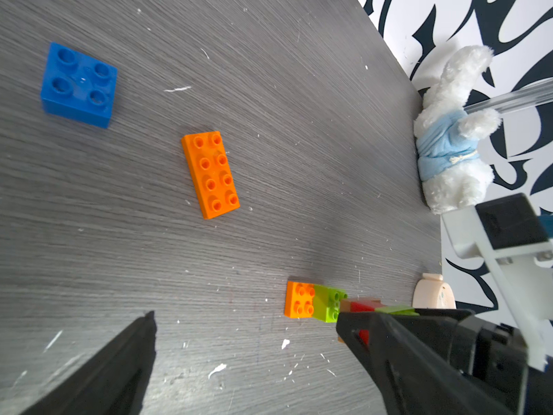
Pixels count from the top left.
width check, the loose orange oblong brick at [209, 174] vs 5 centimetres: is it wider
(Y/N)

N.

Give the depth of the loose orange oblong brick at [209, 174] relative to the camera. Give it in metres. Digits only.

0.187

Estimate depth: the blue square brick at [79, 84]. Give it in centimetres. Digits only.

13.0

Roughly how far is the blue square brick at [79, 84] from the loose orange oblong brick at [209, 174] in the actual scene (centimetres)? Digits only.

9.4

